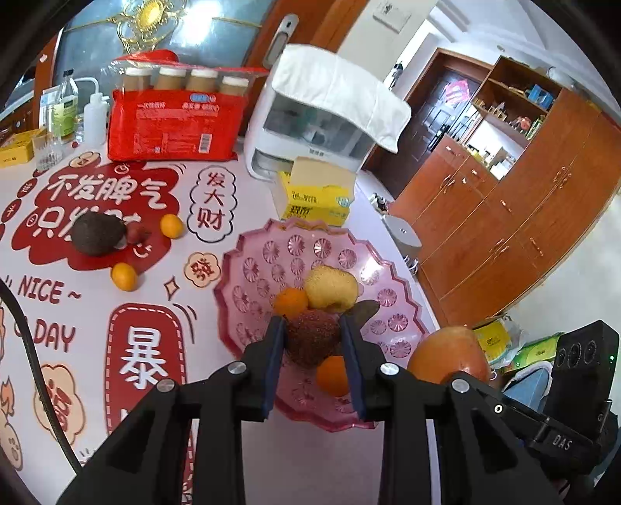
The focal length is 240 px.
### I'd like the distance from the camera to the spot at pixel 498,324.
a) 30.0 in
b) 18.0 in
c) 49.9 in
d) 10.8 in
c

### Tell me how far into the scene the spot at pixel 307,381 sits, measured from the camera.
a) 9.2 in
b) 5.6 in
a

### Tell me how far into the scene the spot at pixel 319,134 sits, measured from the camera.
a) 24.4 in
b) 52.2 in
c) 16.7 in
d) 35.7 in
c

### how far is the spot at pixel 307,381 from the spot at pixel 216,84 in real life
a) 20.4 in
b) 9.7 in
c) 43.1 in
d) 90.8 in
a

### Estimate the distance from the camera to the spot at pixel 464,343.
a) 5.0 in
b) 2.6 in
a

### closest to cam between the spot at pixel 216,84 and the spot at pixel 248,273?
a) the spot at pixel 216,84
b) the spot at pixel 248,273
b

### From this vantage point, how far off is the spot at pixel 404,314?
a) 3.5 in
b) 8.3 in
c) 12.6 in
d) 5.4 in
c

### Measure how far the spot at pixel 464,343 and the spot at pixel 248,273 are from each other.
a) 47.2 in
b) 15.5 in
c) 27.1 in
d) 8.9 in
d

